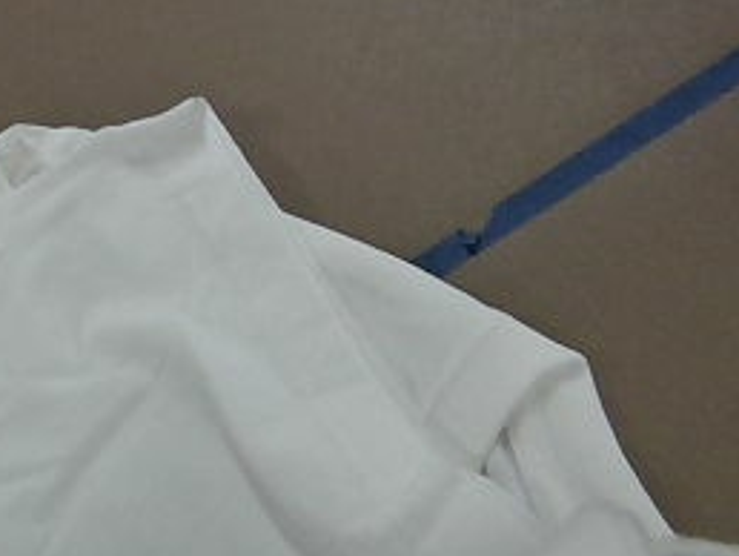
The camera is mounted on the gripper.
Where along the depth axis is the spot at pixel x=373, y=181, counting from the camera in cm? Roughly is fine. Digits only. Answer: 42
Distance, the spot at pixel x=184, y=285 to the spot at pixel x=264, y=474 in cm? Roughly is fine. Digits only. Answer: 7
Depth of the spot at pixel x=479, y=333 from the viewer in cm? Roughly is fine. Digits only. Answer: 39
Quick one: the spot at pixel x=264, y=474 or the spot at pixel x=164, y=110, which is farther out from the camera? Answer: spot at pixel x=164, y=110
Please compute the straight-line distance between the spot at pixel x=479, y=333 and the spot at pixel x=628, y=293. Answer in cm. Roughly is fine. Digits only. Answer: 4
